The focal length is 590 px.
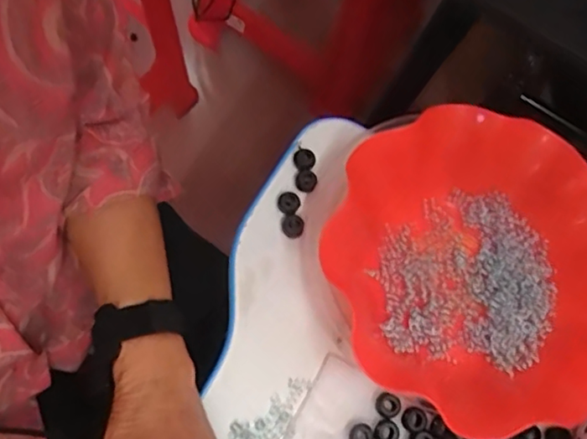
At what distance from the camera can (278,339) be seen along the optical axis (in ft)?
1.413

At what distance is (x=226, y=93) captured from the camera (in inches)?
50.85

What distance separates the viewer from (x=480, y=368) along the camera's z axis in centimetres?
43.8

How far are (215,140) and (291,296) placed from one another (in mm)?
917

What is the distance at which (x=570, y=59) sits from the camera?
1.654ft

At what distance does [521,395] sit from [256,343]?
187mm

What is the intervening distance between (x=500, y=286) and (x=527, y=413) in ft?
0.347

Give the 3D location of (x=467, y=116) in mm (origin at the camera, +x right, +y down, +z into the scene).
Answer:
(133, -79, 452)

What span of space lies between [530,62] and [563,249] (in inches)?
8.49

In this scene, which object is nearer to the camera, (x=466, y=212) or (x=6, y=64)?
(x=6, y=64)

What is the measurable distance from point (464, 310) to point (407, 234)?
72 millimetres

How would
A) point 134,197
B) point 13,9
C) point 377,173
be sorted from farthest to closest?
point 377,173, point 134,197, point 13,9

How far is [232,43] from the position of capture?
126.1cm

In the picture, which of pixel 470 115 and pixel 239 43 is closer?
pixel 470 115

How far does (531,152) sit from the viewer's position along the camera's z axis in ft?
1.552

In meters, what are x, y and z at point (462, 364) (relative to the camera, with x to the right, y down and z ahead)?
(0.126, 0.108, 0.439)

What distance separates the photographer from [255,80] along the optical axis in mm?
1269

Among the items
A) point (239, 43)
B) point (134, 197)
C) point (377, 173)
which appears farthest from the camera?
point (239, 43)

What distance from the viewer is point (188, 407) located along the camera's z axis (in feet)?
1.234

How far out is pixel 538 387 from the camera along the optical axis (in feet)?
1.343

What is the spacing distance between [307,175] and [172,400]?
0.199 m

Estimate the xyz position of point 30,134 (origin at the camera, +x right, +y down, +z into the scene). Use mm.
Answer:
(-147, -48, 330)

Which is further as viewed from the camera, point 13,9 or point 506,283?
point 506,283
